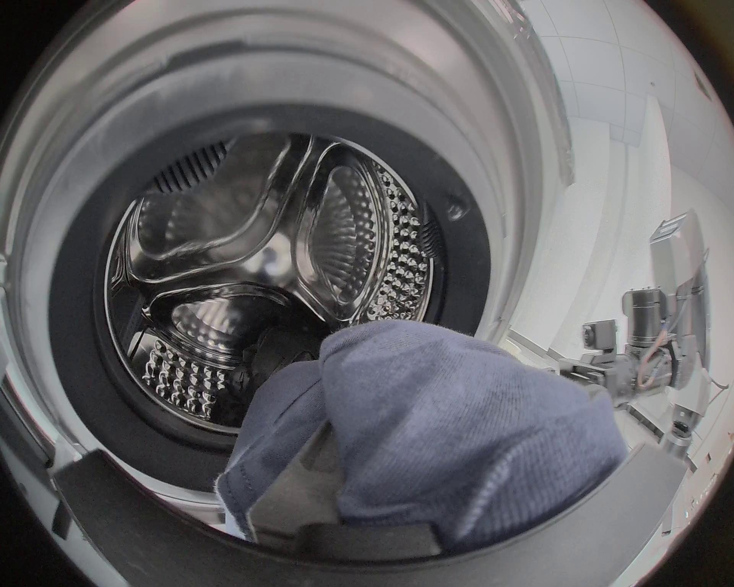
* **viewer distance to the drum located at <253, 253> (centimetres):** 28.6
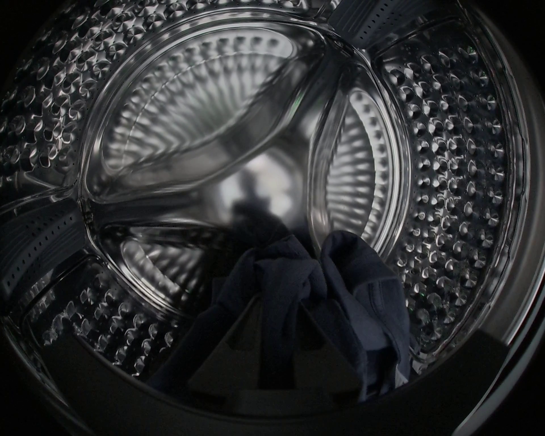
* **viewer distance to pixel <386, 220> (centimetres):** 21.8
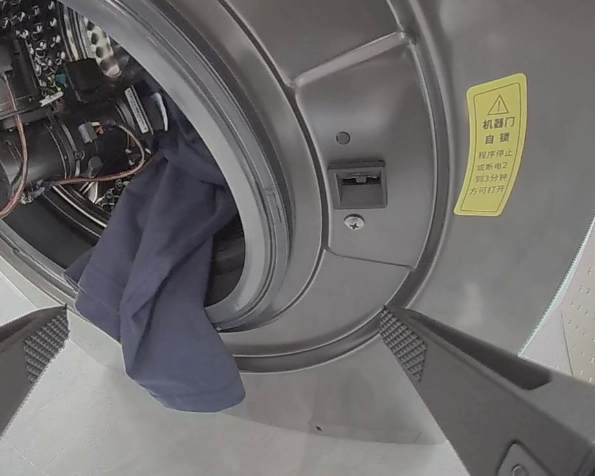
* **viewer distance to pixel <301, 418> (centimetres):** 42.7
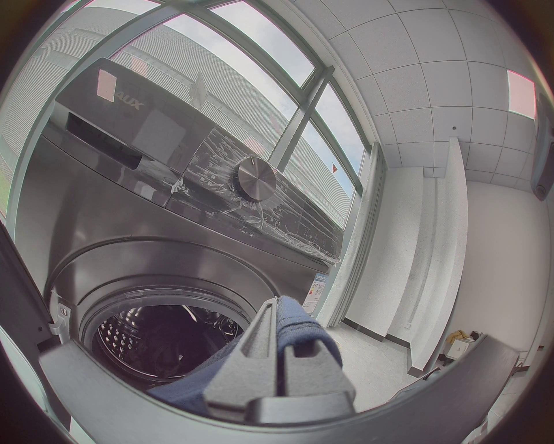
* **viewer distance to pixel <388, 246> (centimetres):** 197.0
